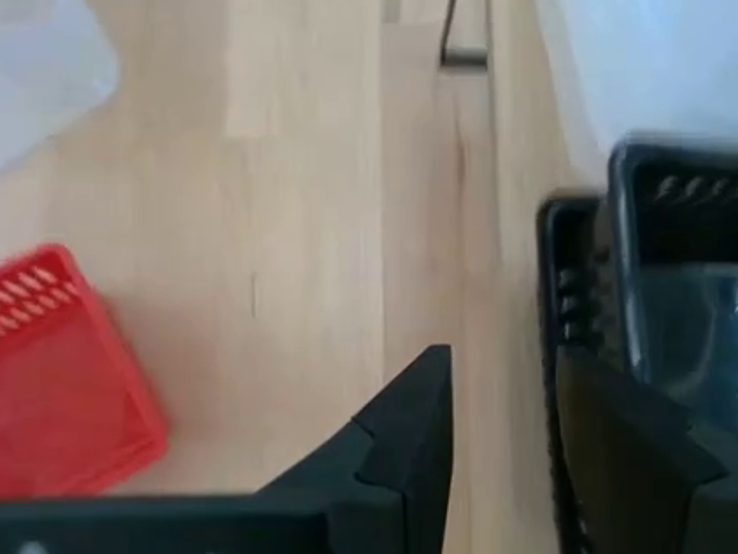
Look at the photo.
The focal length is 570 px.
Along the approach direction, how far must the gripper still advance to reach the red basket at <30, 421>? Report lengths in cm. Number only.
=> 15.6
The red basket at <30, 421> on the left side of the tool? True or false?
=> True.
